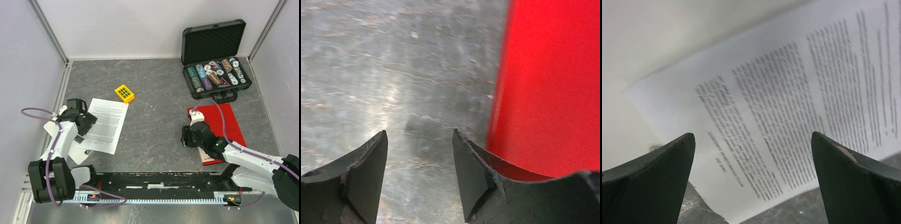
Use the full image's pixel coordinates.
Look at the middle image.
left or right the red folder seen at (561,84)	right
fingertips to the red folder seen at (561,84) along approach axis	0.031 meters
